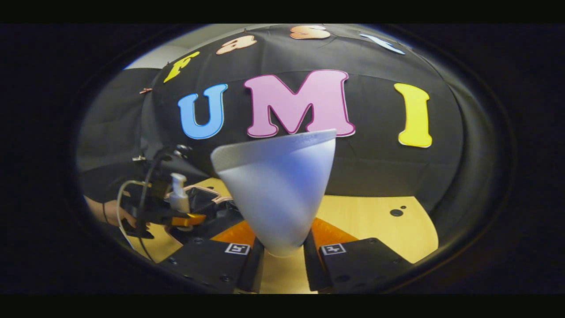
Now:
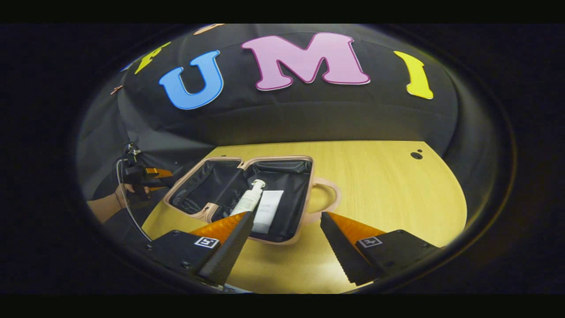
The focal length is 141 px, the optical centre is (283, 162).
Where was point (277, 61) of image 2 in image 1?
[268, 106]
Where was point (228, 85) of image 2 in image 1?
[227, 123]
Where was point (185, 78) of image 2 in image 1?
[197, 107]
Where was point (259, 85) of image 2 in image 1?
[250, 130]
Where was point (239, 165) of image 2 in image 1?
[214, 198]
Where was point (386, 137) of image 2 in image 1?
[370, 192]
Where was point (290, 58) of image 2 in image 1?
[280, 103]
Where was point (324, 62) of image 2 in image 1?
[310, 110]
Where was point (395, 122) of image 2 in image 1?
[381, 176]
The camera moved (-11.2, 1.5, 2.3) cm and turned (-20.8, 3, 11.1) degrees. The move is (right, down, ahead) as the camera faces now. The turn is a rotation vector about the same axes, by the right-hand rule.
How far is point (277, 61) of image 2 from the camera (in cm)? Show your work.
Same point in image 1: (268, 106)
Lens distortion: too large to triangulate
Estimated depth: about 33.8 cm
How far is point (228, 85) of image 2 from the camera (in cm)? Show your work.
Same point in image 1: (227, 123)
Lens distortion: too large to triangulate
Estimated depth: about 42.3 cm
